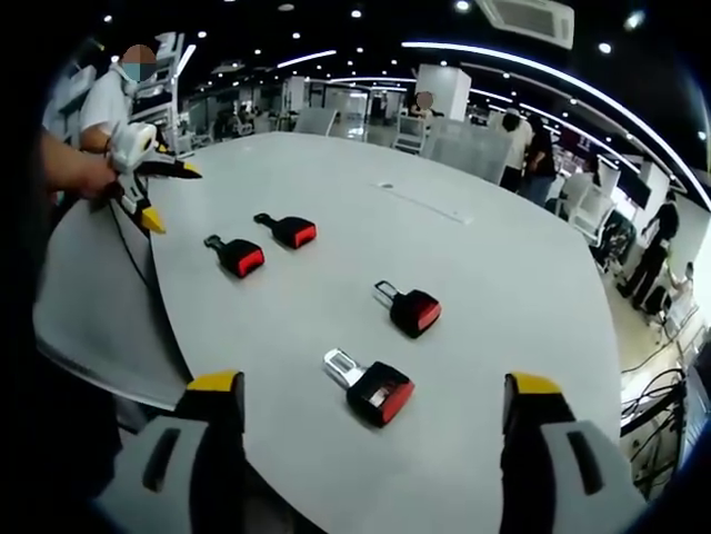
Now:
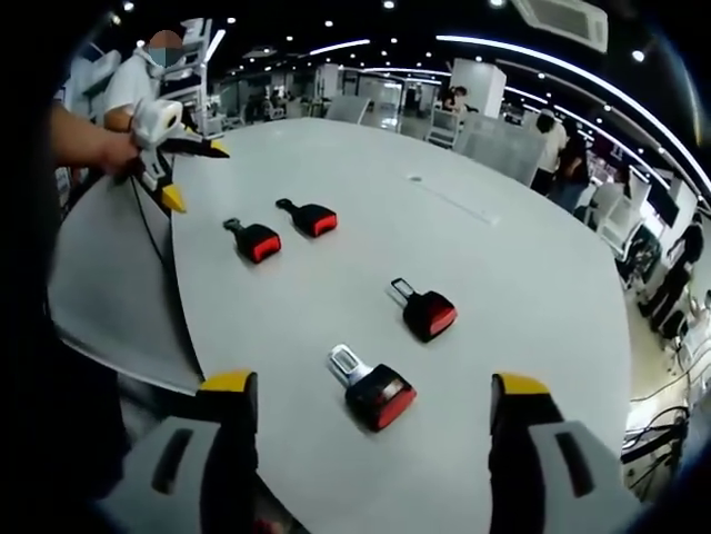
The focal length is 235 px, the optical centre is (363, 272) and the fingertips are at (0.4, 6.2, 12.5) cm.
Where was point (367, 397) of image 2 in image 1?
[368, 394]
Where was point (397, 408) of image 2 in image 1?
[398, 402]
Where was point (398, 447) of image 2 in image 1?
[401, 441]
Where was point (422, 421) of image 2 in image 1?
[423, 413]
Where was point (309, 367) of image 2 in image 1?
[304, 372]
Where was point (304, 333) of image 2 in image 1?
[296, 340]
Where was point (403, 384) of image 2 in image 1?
[401, 378]
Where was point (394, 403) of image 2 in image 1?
[395, 397]
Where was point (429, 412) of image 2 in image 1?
[428, 403]
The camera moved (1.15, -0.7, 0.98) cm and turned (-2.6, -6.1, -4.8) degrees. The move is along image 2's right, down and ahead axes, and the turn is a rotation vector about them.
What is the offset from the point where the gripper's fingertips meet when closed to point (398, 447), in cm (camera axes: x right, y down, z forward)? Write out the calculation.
Match in image 1: (401, 441)
Lens distortion: too large to triangulate
Estimated depth: about 16.5 cm
Right of the camera: about 3.1 cm
Down from the camera: about 15.6 cm
From the fingertips = (right, down, depth) - fingertips = (3.1, 15.6, 16.5) - (0.4, 6.2, 12.5) = (2.7, 9.4, 4.0) cm
Between the fingers? no
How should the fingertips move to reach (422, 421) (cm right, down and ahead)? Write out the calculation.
Match in image 1: (423, 413)
Lens distortion: too large to triangulate
Estimated depth: about 18.4 cm
Right of the camera: about 5.6 cm
Down from the camera: about 14.0 cm
From the fingertips = (right, down, depth) - fingertips = (5.6, 14.0, 18.4) - (0.4, 6.2, 12.5) = (5.2, 7.8, 5.9) cm
Between the fingers? no
